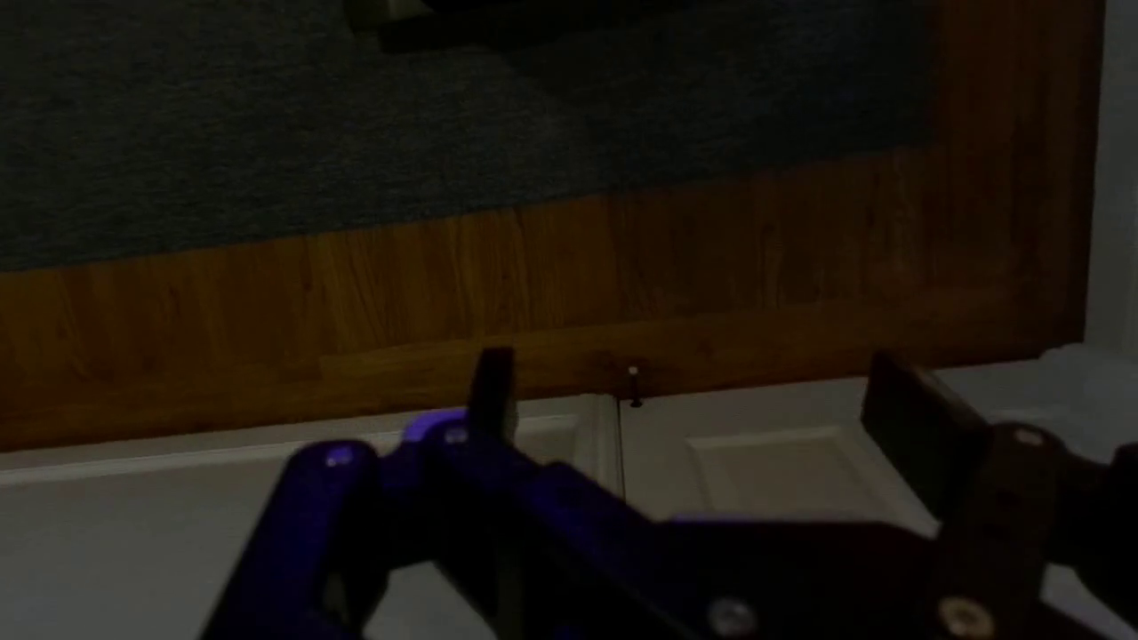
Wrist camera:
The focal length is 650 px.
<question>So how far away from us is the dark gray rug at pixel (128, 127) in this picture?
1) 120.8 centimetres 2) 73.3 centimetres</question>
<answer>1) 120.8 centimetres</answer>
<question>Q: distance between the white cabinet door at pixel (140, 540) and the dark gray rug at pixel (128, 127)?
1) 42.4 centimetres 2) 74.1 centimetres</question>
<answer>2) 74.1 centimetres</answer>
